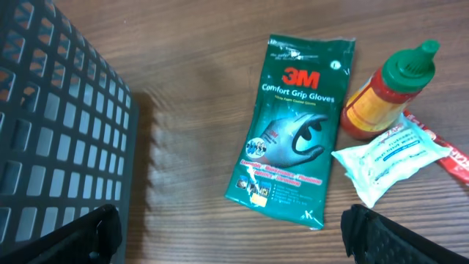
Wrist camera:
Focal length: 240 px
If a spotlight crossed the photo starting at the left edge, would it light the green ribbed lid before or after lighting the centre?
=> After.
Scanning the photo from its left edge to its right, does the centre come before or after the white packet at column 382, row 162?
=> Before.
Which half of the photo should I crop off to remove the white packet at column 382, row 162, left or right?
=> Right.
